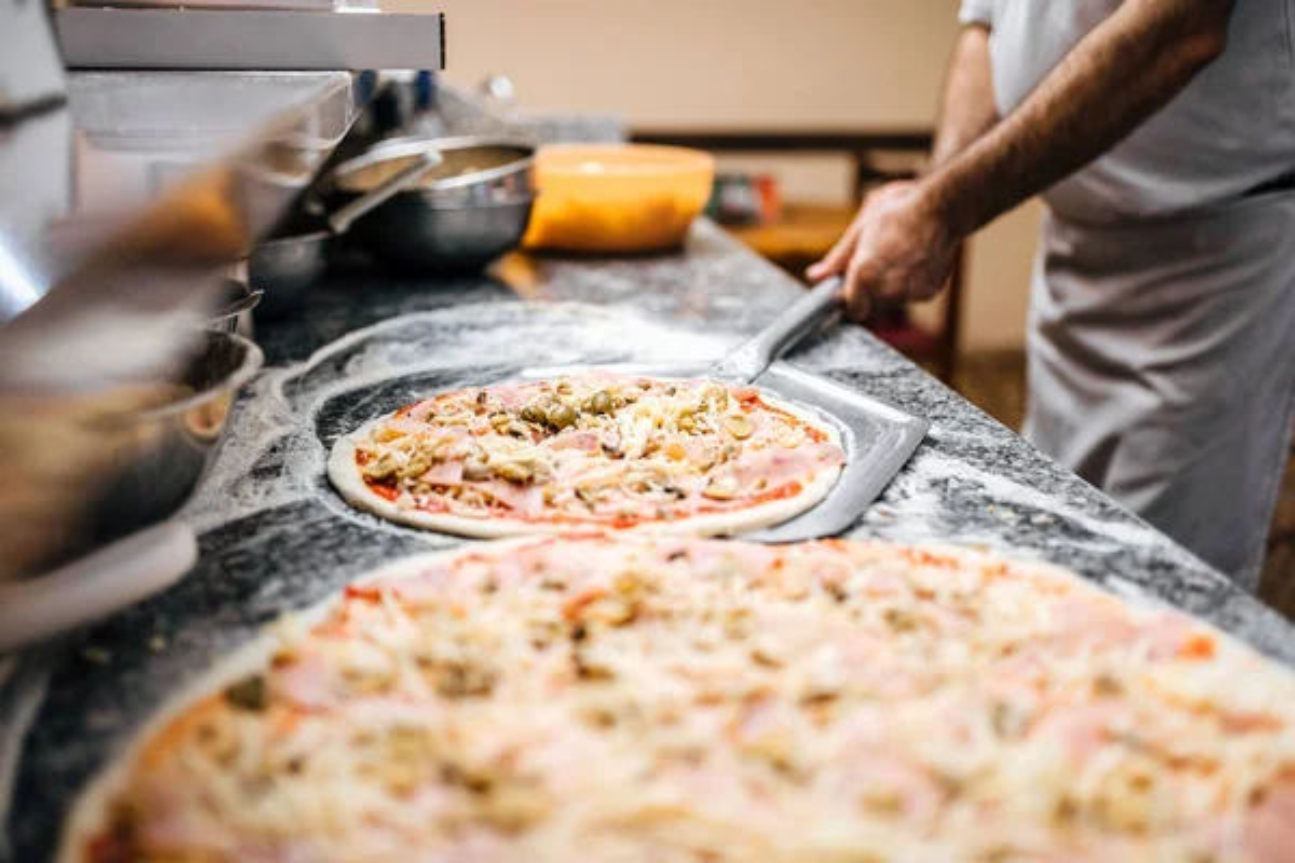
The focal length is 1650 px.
Quick one: depth of the yellow plastic container? I need it in millimetres. Leave out the unit.
1814

The stainless steel bowl located at x=452, y=173 nearer to the lens than the metal pizza peel located at x=819, y=395?
No.

With pixel x=7, y=190 as zero, what's the depth of pixel x=1095, y=415? I need it in millimetres. Leave out the unit.
524

Guess how far the raw pizza on peel located at x=592, y=460 is from the lens. I need it in millimetres. Leave out the unit.
1127

Taking depth into account, what's the distance between pixel x=626, y=622 and the metal pizza peel located at x=819, y=395? I need it in millimetres. Leave out the unit.
387

distance from camera to pixel x=626, y=622? I need it in millimetres. Leave out the unit.
933

Depth to pixel x=510, y=633, please. I need it in millimetres. Leave out the unit.
922

Could you tell me how far apart the stainless steel bowl located at x=452, y=173 and the raw pizza on peel located at x=592, y=460 really are? I need it in millimetres. Leave out the unit.
783

